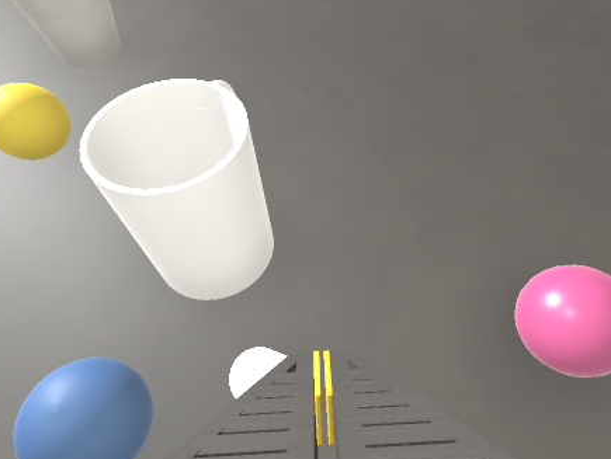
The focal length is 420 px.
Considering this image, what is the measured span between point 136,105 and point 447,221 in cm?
20.6

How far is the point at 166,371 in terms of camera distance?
241mm

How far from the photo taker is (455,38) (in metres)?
0.407

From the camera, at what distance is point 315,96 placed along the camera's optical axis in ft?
1.208

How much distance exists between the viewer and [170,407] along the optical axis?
230mm

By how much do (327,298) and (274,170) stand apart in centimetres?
11.4

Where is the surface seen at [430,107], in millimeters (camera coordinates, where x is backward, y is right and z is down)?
(-352, 108, -105)

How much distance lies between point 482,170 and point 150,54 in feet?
1.087

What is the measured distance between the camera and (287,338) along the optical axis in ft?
0.811

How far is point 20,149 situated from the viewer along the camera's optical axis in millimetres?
310

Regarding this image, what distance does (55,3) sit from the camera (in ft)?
1.144

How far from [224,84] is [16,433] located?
19.6cm

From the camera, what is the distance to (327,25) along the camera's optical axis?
0.430 metres

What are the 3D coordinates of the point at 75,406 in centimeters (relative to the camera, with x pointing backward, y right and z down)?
(-17.9, -9.5, 7.3)
